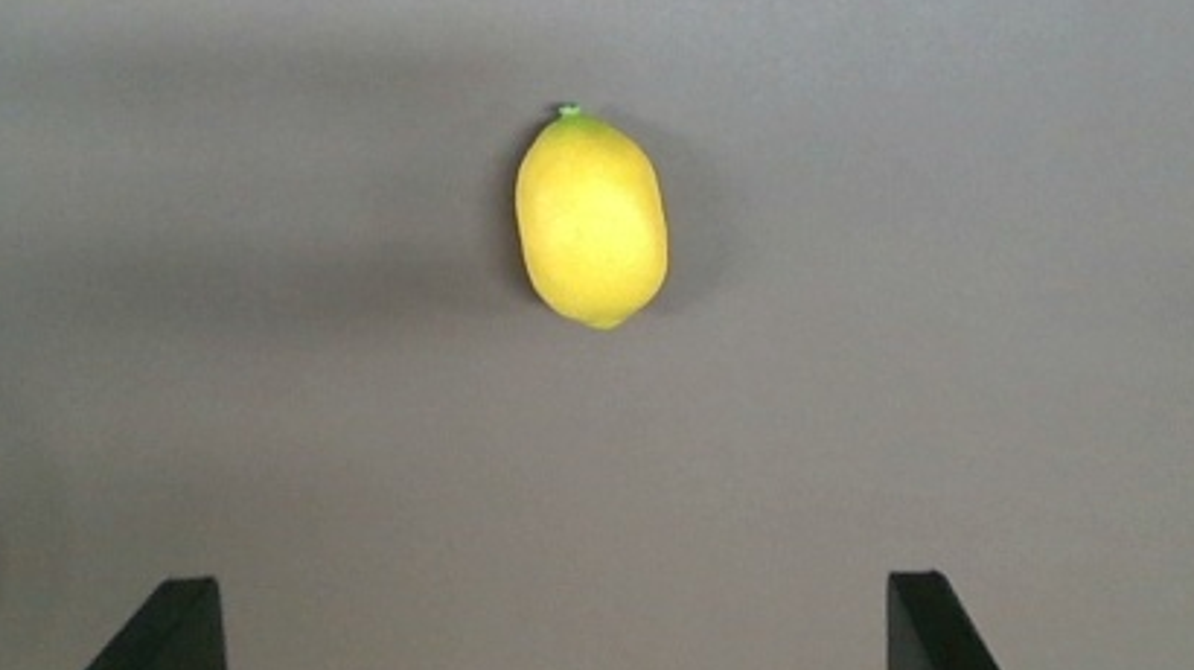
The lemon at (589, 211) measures 0.058 metres across.
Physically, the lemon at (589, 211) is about 0.092 metres in length.
